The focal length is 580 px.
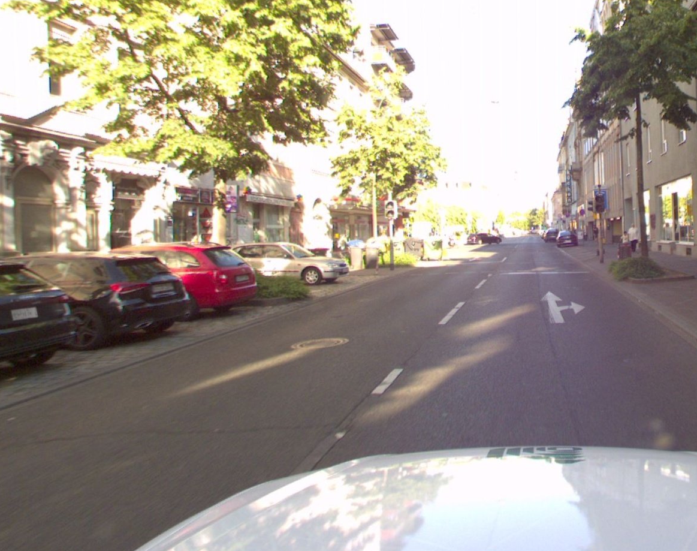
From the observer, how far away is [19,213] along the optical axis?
1788 cm

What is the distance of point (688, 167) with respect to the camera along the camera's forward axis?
1977cm

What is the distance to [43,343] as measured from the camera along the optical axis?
8422mm

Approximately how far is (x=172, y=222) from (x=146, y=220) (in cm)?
114

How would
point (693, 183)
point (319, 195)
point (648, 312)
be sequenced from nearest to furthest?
point (648, 312) → point (693, 183) → point (319, 195)

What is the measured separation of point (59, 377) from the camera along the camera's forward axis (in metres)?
8.34

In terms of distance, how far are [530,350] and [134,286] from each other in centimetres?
623

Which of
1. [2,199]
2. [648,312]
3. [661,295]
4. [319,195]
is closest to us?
[648,312]

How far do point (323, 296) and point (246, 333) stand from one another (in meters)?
5.37

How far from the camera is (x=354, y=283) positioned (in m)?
19.6

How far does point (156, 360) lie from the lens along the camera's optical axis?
356 inches

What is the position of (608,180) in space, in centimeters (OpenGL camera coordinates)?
(2058, 738, -4275)

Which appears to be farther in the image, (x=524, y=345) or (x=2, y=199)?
(x=2, y=199)

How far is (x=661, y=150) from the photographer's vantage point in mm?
24001

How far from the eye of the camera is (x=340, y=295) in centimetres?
1629

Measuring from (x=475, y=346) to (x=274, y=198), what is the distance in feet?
76.8

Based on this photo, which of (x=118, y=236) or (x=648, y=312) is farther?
(x=118, y=236)

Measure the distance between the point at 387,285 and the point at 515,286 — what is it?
4.48m

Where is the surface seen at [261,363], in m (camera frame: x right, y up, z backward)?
(-0.94, -1.05, -7.92)

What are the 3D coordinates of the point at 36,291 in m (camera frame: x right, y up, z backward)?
(-3.46, -0.14, -8.39)

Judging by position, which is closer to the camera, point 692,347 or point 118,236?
point 692,347

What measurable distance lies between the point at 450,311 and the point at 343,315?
2.17 metres

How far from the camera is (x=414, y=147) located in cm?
3774
